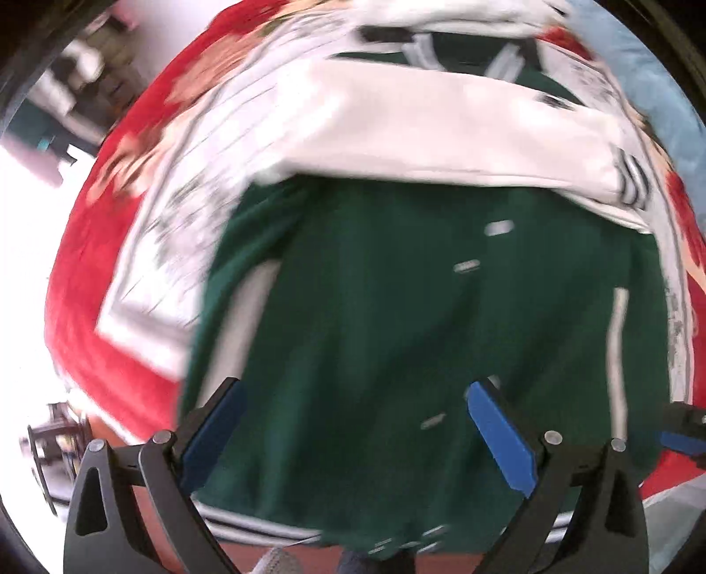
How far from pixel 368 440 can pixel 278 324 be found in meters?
0.11

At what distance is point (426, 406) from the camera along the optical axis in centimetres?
17.6

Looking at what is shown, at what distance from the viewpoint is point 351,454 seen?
0.568ft

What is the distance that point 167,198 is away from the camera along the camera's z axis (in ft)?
0.91

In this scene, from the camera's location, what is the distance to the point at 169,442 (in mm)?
60

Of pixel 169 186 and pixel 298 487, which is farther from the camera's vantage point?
pixel 169 186

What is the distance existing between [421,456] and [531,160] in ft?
0.97

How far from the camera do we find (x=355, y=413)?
7.15 inches

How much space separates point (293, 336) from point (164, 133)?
0.45m

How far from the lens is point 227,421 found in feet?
0.29

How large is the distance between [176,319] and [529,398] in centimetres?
33.5

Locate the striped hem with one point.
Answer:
[265,530]

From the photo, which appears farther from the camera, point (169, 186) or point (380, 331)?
point (169, 186)

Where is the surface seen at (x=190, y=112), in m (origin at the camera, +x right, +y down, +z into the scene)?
(-0.287, -0.332, 0.320)

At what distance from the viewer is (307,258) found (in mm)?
215

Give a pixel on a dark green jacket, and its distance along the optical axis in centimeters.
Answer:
(375, 309), 19.8 centimeters

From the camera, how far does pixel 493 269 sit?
0.20 metres

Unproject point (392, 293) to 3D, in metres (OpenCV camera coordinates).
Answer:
(0.029, -0.006, 0.200)
